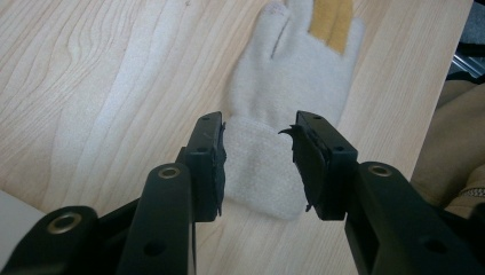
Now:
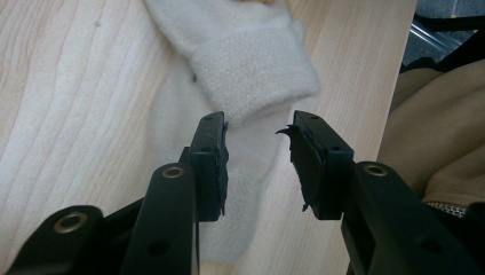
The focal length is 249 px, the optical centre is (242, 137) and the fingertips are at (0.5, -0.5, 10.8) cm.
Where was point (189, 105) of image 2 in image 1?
[267, 78]
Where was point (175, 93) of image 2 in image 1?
[253, 67]
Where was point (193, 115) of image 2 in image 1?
[272, 86]
